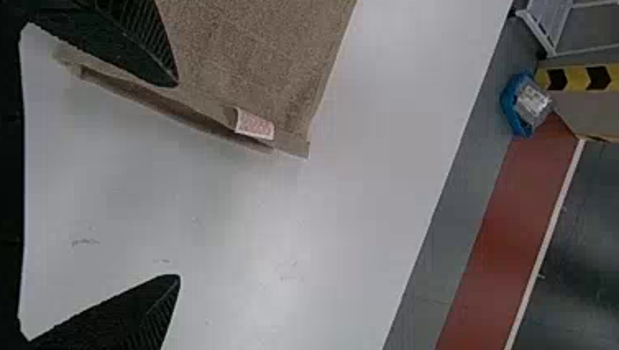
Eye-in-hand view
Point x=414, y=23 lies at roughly 34 centimeters from the camera.
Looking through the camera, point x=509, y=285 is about 222 centimeters away.
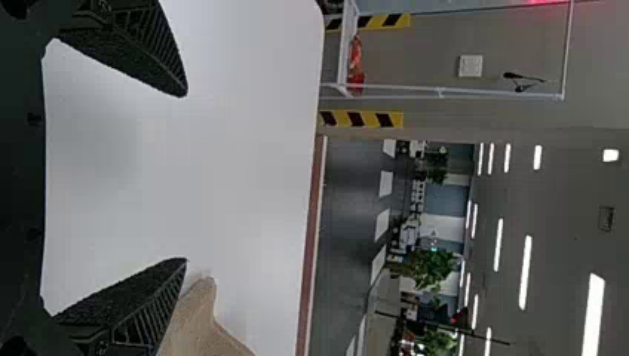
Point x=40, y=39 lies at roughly 10 centimeters from the camera.
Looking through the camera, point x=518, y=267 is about 616 centimeters away.
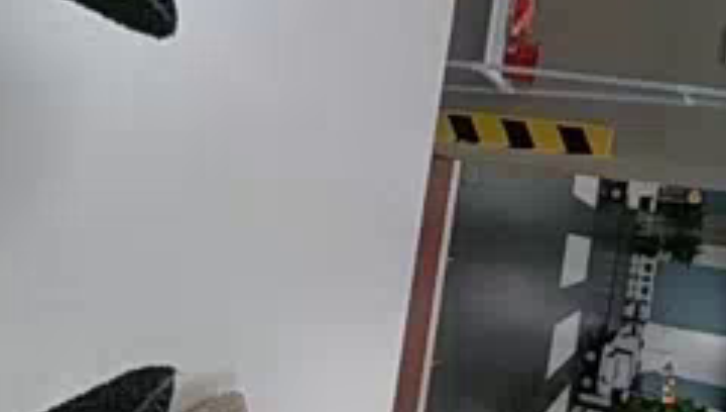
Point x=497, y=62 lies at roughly 186 centimeters from the camera.
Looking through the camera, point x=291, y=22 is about 39 centimeters away.
